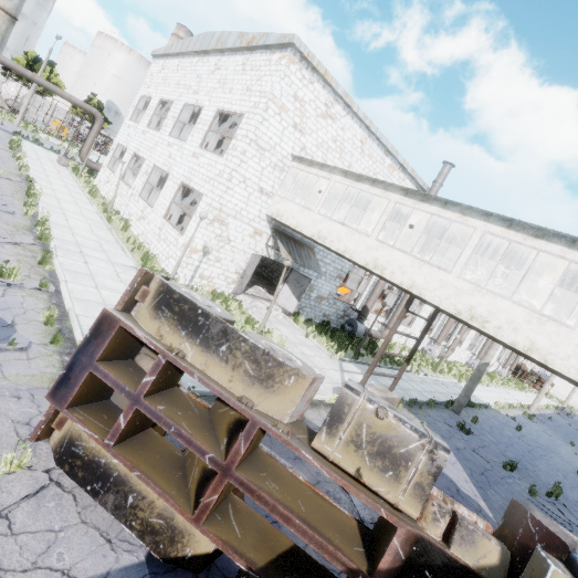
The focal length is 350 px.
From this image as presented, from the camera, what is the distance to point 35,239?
1233 centimetres

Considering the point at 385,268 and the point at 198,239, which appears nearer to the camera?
the point at 385,268

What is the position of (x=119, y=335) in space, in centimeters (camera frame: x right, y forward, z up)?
(-231, 505, -62)

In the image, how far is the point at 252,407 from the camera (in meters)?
4.49

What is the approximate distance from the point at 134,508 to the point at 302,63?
1593cm

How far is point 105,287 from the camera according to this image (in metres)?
11.4

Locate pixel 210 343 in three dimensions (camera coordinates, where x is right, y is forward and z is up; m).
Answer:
(-1.03, 4.84, -0.70)

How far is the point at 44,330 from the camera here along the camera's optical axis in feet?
26.0

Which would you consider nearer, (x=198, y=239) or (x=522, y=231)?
(x=522, y=231)

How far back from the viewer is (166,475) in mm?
4778

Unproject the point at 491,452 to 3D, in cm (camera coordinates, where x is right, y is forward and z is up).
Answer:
(901, 1575, -720)

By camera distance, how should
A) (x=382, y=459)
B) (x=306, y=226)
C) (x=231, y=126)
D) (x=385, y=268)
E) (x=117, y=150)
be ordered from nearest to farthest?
(x=382, y=459)
(x=385, y=268)
(x=306, y=226)
(x=117, y=150)
(x=231, y=126)

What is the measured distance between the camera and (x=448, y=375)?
28.2m

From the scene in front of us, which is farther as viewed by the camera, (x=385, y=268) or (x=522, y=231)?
(x=385, y=268)

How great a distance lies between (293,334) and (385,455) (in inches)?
522

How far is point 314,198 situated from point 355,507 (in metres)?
20.1

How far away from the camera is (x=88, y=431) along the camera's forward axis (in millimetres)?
4784

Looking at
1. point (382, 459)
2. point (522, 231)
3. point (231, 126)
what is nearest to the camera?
point (382, 459)

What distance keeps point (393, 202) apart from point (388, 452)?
9552 millimetres

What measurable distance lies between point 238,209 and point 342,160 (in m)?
6.35

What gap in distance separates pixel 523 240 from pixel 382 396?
6802 mm

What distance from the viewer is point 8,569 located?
3964 mm

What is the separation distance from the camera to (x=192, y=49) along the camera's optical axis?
68.7 ft
